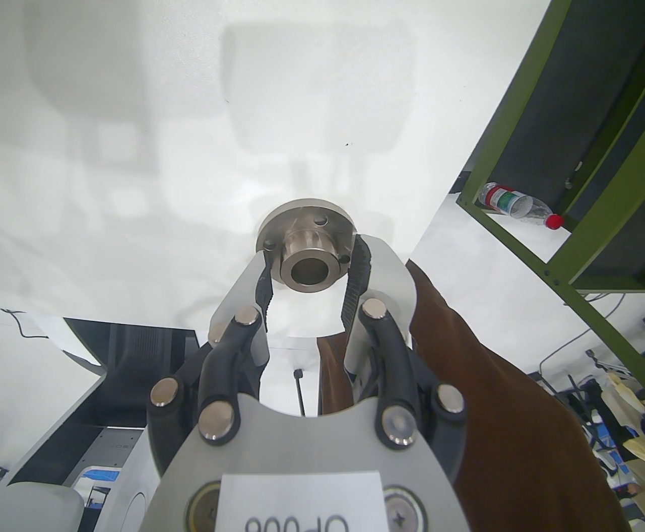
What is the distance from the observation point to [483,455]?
286mm

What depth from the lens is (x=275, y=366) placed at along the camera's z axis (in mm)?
1404

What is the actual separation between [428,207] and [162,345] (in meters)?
0.725

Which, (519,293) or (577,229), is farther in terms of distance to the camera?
(519,293)

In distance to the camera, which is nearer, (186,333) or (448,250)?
(186,333)

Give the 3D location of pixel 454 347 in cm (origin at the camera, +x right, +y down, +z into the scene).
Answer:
(26.2, 17.4, 44.7)

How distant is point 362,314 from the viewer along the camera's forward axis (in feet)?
0.278

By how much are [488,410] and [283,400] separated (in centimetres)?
152.4

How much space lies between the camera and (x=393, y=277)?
9.9cm

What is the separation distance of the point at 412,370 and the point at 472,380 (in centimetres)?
42.0

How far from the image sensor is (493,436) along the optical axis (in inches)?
11.77

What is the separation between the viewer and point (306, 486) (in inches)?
1.95

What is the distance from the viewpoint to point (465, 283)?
3.654 feet

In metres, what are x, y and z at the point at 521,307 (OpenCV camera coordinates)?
(1.148, 0.282, 1.283)

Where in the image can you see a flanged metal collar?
[307, 243]

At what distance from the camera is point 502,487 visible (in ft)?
0.813

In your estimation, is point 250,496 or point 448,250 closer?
point 250,496
